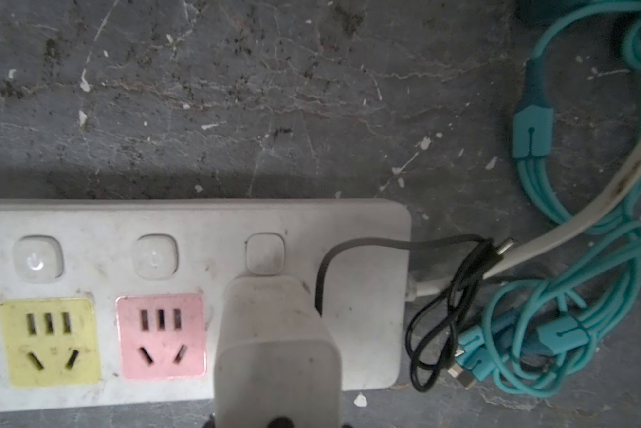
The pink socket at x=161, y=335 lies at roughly 13.1 centimetres from the camera.
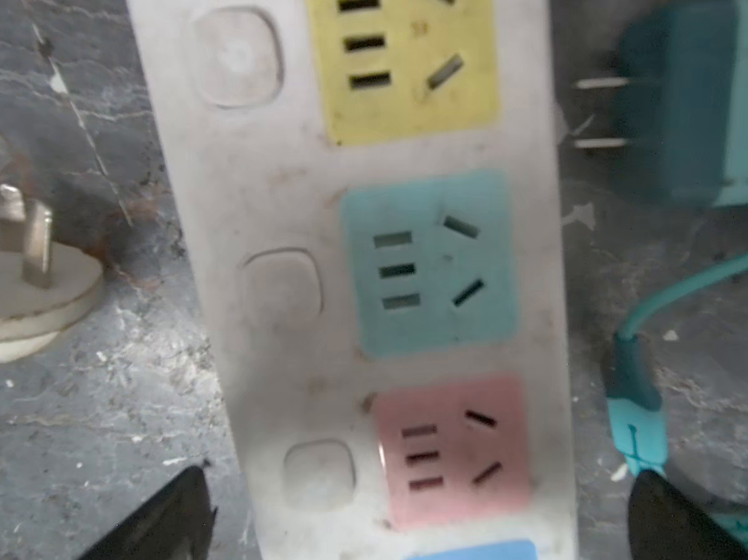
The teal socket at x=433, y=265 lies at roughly 8.9 centimetres from the camera.
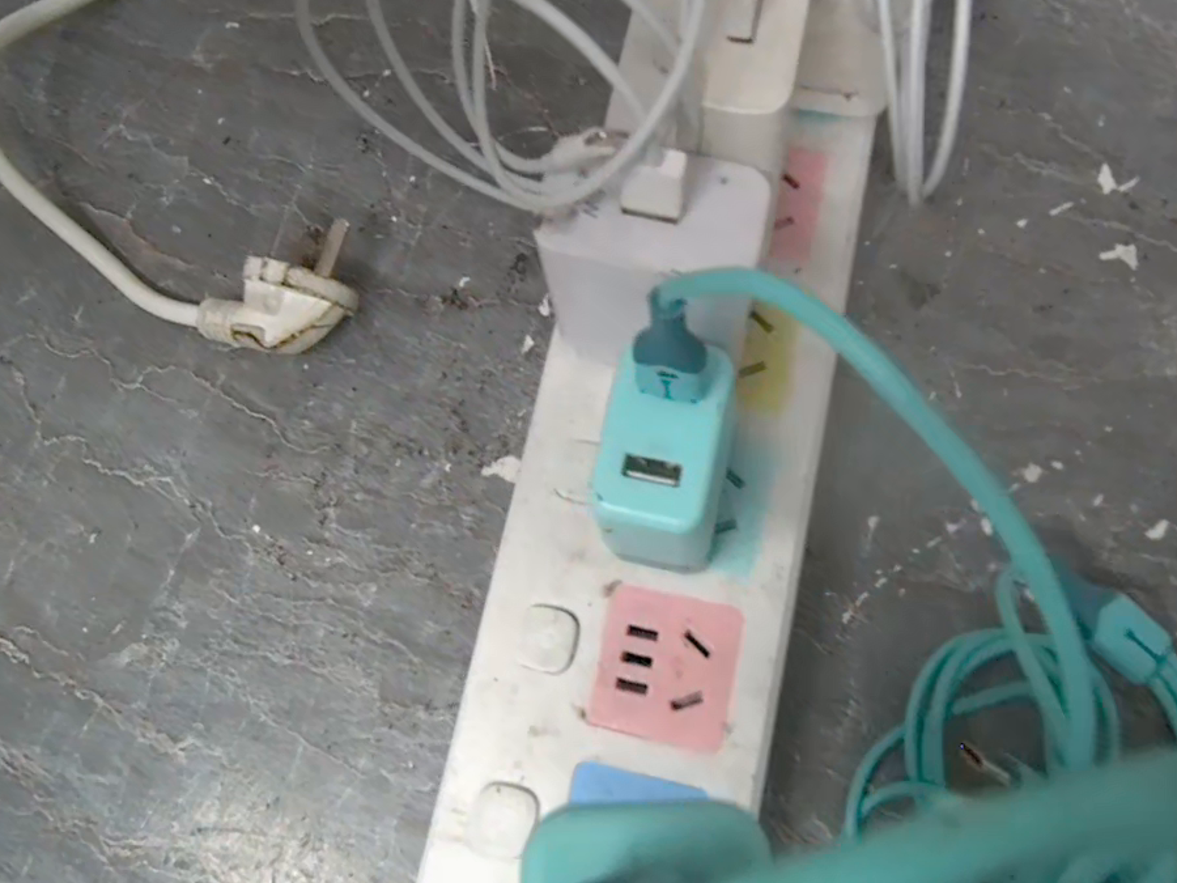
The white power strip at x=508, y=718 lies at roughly 21.9 centimetres from the camera.
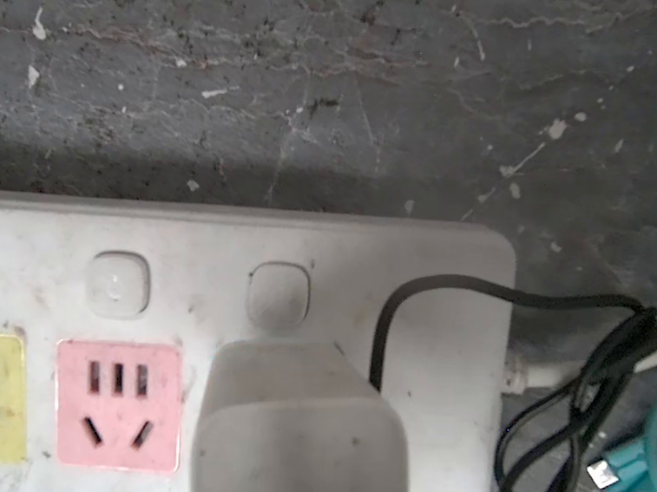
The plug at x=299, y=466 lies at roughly 7.9 centimetres from the camera.
